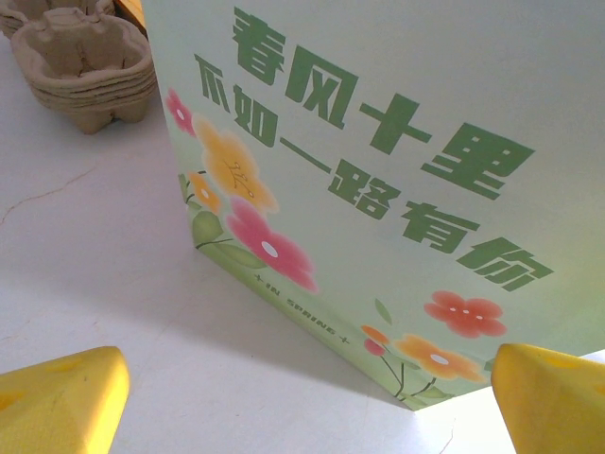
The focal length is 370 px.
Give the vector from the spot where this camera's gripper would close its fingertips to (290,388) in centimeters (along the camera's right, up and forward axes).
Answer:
(-1.0, -7.5, 15.7)

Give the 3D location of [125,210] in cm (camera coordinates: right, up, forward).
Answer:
(-15.0, 1.4, 31.3)

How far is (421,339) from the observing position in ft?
0.577

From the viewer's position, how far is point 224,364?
0.830 feet

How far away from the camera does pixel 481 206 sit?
0.103 m

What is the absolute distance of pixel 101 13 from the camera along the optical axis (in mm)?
359

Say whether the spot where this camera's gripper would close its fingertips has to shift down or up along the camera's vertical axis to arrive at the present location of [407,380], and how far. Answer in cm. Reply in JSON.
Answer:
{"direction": "down", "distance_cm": 5.8}

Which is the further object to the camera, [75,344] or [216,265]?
[216,265]

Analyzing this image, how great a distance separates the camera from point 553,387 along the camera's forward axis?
73mm

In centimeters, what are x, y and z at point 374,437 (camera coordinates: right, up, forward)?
(4.7, -13.8, 24.1)

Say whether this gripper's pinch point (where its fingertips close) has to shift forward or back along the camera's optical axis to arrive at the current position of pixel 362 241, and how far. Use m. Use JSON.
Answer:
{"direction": "forward", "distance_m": 0.056}

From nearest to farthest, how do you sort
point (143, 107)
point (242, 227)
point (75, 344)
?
point (242, 227) → point (75, 344) → point (143, 107)

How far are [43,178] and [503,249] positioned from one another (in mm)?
357

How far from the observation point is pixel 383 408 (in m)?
0.253

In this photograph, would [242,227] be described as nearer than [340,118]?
No

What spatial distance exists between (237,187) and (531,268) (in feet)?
0.427

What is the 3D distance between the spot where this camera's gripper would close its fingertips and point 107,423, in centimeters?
4.9

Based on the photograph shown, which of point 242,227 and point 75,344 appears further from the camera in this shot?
point 75,344

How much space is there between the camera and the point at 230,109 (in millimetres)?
145

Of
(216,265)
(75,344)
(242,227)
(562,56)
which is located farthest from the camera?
(216,265)

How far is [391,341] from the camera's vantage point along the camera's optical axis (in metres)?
0.197

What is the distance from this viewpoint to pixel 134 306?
26.6cm

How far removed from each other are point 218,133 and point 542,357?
14.0 centimetres

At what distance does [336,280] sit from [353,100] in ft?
0.339

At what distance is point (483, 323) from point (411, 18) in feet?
0.356

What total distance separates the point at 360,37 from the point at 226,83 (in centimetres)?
6.2

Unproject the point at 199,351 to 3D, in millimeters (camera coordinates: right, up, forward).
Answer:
(-71, -86, 256)
